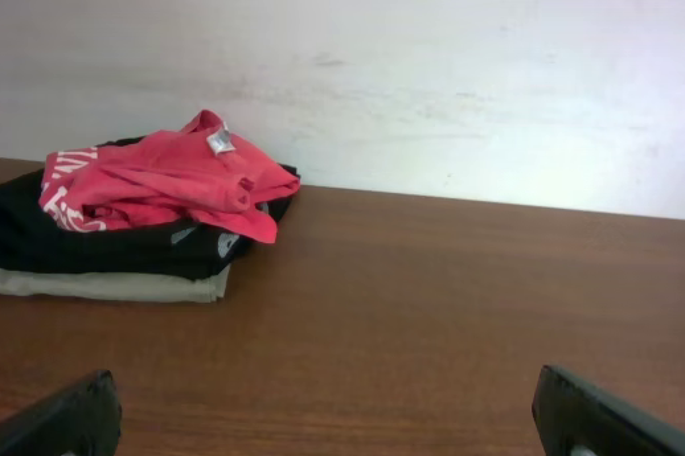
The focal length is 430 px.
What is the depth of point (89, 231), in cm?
37.3
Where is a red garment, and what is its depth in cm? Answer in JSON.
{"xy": [158, 180], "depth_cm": 40.0}
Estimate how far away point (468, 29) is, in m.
0.524
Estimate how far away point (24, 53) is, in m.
0.570
